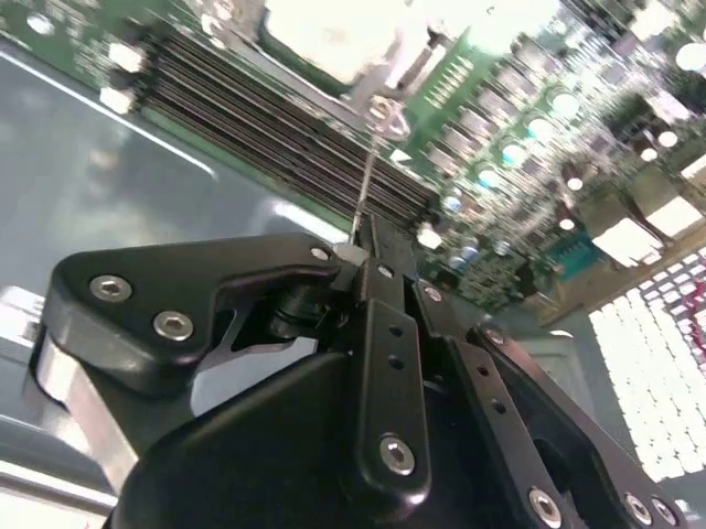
depth from camera for the thin socket lever at 365,185
Answer:
20.7 centimeters
Which is the more distant of the surface at 618,366 and the surface at 129,273?
Answer:
the surface at 618,366
How far does the camera sit from the surface at 705,425?
Answer:
14.3 centimeters
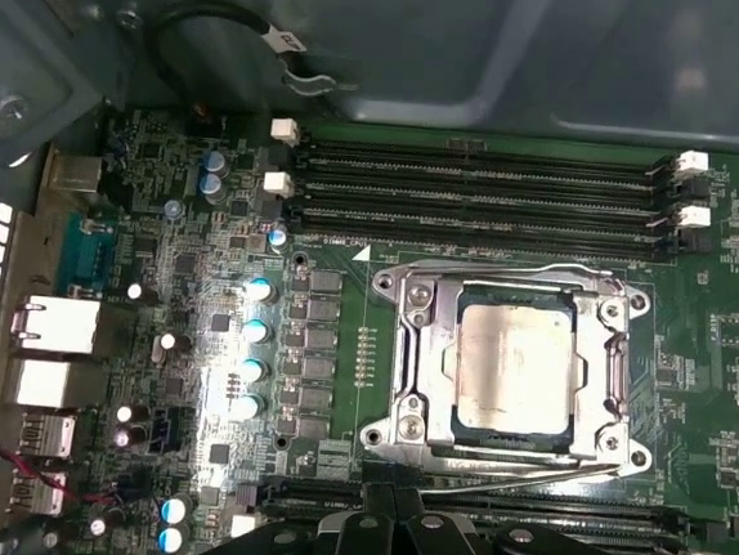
depth from camera for the cpu at 515,367
Answer:
17.9 centimeters
How far does the camera sit from the green motherboard at 336,254?
Answer:
19.3 centimeters
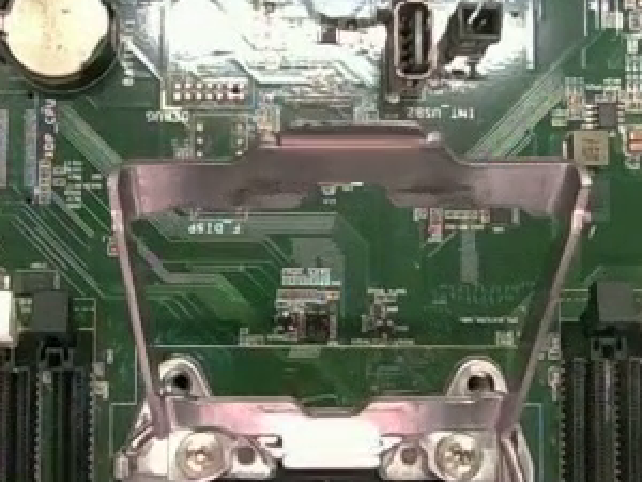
depth from camera for the hinged load plate at 352,157
Answer:
11.1 centimeters
How far does the camera sit from the surface at 503,228?
Answer:
16.3 centimeters
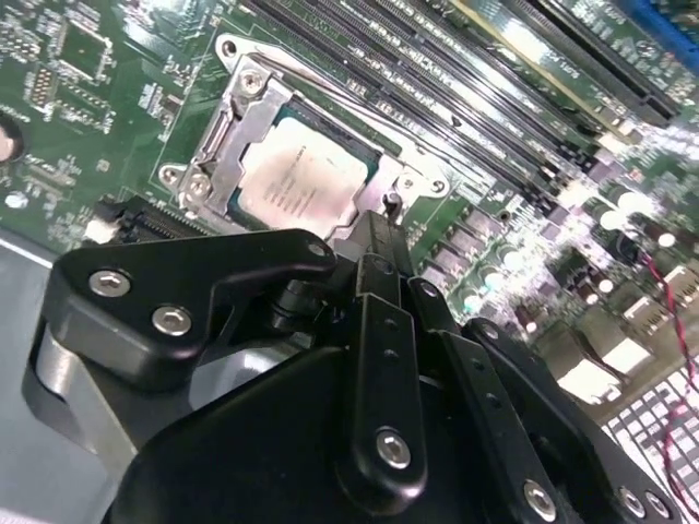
depth from camera for the cpu at 300,181
Answer:
17.1 centimeters
How far does the camera sit from the surface at 22,224?
Answer:
19.1 centimeters
